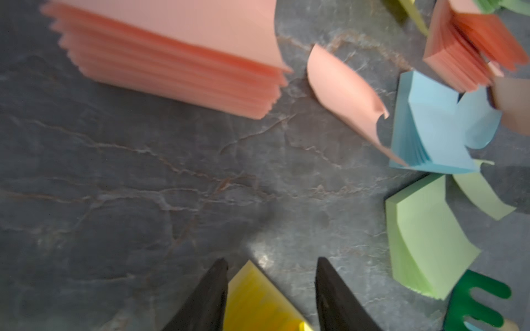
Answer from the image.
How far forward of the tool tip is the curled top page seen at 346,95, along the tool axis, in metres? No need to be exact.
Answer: 0.08
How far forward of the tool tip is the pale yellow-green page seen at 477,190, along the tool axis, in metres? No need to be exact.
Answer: 0.12
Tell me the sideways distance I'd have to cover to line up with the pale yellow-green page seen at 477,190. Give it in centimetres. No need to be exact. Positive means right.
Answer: 25
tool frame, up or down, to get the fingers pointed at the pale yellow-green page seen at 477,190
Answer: down
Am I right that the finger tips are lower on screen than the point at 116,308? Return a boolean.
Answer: False
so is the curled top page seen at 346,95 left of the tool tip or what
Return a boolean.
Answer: False
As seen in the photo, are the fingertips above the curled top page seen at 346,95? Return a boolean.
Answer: False
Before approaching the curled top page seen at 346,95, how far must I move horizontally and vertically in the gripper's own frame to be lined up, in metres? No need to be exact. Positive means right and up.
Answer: 0.06, 0.07
